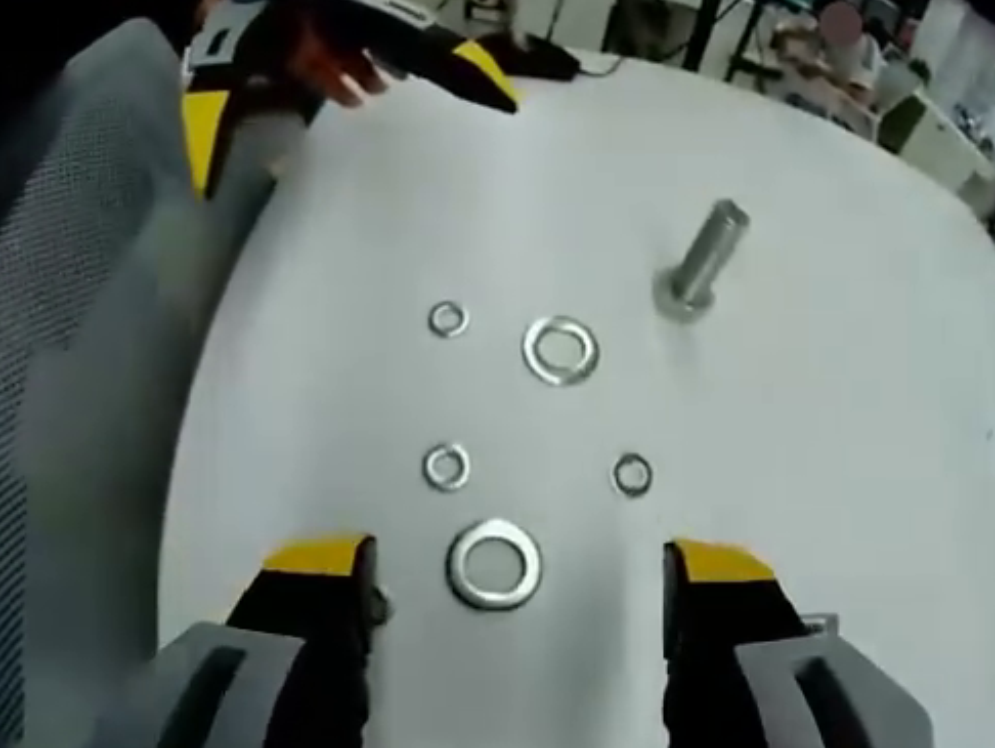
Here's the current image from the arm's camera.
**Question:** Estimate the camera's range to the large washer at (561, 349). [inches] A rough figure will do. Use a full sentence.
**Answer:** The estimated depth of the large washer at (561, 349) from the camera is 8 inches.

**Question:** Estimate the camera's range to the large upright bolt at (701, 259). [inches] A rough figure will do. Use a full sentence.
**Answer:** The estimated depth of the large upright bolt at (701, 259) from the camera is 7 inches.

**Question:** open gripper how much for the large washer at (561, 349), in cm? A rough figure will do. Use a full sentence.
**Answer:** To fit around the large washer at (561, 349), the fingers should spread 4 centimeters.

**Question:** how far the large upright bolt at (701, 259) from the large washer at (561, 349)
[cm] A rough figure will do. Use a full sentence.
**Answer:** Going straight from the large upright bolt at (701, 259) to the large washer at (561, 349) covers 8 centimeters.

